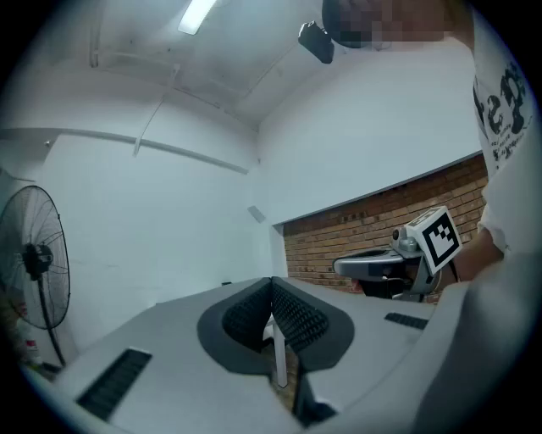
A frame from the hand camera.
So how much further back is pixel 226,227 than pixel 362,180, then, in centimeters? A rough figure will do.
41
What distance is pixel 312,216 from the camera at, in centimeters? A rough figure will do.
132
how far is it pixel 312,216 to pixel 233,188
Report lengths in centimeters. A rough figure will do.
97
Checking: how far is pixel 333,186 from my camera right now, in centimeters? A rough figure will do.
107
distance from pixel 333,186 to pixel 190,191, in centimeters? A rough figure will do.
135
